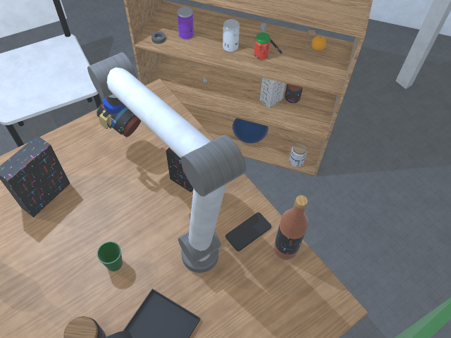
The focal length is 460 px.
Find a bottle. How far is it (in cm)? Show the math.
Pixel: (292, 229)
Opposite edges: (280, 223), (305, 231)
Size in pixels = √((305 - 280)² + (231 - 223)²) = 26 px
Physical size ≈ 7.2 cm
Depth = focal length · physical size / size in pixels = 460 · 7.2 / 26 = 127.4 cm
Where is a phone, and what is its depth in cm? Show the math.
Pixel: (248, 232)
Opposite edges: (231, 244), (265, 219)
Size in pixels = √((265 - 231)² + (244 - 219)²) = 42 px
Physical size ≈ 13.8 cm
Depth = focal length · physical size / size in pixels = 460 · 13.8 / 42 = 151.1 cm
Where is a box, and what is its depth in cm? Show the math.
Pixel: (34, 176)
Opposite edges: (12, 195), (57, 158)
Size in pixels = √((57 - 12)² + (195 - 158)²) = 58 px
Physical size ≈ 16.7 cm
Depth = focal length · physical size / size in pixels = 460 · 16.7 / 58 = 132.4 cm
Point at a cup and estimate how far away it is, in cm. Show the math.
Pixel: (110, 255)
Opposite edges: (101, 245), (121, 265)
Size in pixels = √((121 - 101)² + (265 - 245)²) = 28 px
Physical size ≈ 8.4 cm
Depth = focal length · physical size / size in pixels = 460 · 8.4 / 28 = 138.0 cm
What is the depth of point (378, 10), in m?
2.92
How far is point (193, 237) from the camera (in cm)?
118.6
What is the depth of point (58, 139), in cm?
161.7
